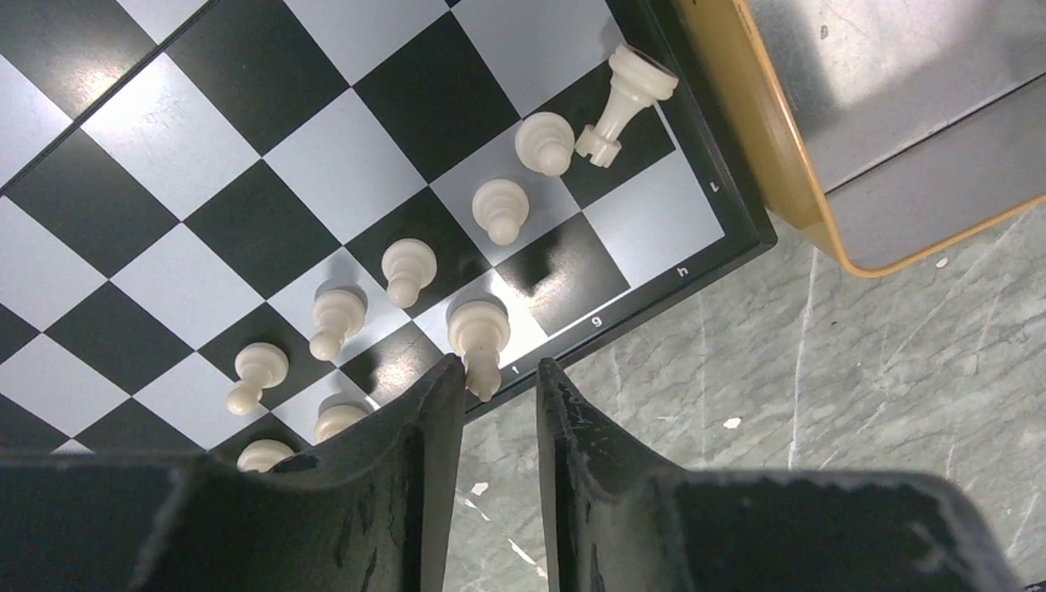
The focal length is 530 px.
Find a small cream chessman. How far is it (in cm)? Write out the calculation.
Position in the image: (644, 83)
Edges: (590, 159), (650, 60)
Apparent span = sqrt((650 - 590)^2 + (159 - 60)^2) = 116 px
Actual span: about 2.7 cm
Distance = focal length * actual span / apparent span = 530 * 2.7 / 116 = 12.3 cm
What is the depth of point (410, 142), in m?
0.144
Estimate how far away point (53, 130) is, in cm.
13.6
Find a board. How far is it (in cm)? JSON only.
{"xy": [267, 135], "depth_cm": 14.0}
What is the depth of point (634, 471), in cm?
7.1
